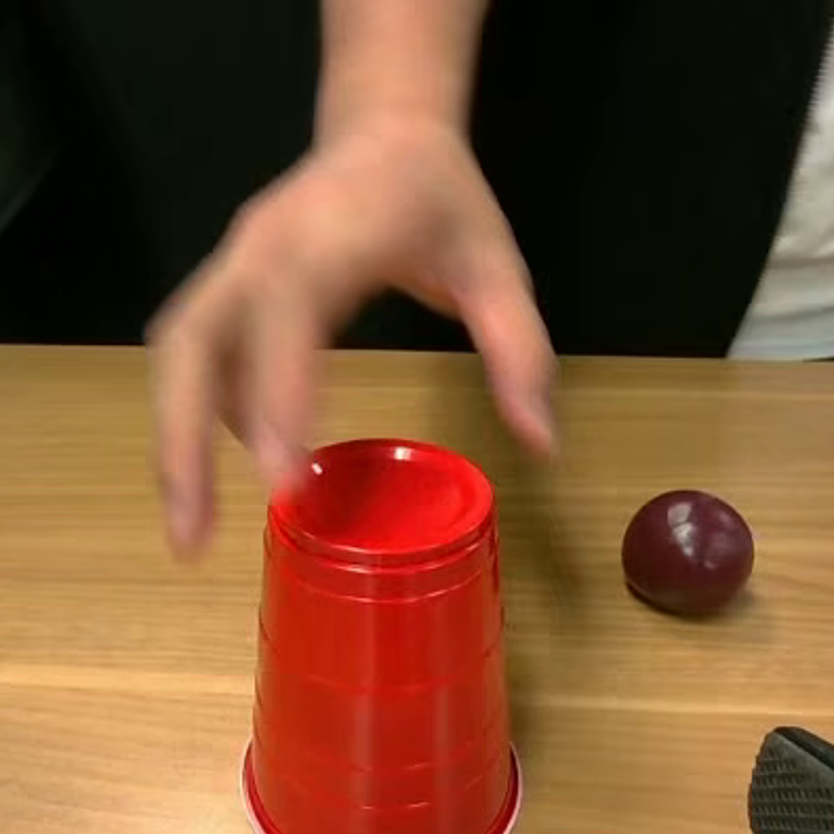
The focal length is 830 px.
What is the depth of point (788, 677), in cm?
32.0
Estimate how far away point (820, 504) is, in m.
0.428
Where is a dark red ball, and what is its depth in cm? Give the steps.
Position in the image: (687, 542)
Opposite edges: (622, 552), (752, 552)
Size in the image = 752 − 622 = 130 px
Actual size ≈ 5.1 cm
Depth = focal length × actual size / size in the image = 830 × 5.1 / 130 = 32.6 cm
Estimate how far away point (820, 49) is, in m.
0.514
